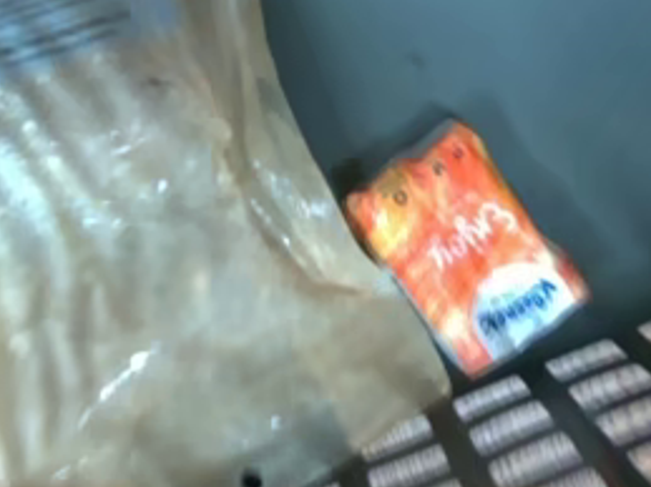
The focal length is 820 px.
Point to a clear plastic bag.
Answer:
(94, 214)

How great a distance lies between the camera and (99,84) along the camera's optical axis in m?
0.25

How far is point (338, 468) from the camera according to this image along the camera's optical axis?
0.27m

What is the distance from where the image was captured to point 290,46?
28.8cm

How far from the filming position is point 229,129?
0.880 feet

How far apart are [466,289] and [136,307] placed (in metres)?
0.11

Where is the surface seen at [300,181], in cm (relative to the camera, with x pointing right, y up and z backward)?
(-0.8, 2.0, -27.3)

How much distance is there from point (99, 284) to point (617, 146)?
0.19m

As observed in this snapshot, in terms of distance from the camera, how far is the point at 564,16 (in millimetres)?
292

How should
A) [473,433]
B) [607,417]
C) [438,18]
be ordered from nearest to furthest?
1. [607,417]
2. [473,433]
3. [438,18]

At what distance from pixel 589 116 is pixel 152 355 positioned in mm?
177

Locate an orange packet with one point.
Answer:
[466,249]

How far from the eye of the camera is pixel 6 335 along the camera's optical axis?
255 mm

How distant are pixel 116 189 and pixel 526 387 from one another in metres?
0.15

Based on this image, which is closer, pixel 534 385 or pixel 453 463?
pixel 453 463

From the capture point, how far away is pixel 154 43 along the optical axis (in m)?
0.26

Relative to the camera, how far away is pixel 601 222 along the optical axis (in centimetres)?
30.2

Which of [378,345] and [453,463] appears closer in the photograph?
[453,463]

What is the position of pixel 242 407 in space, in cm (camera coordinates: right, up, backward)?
(-2.7, -5.5, -27.1)
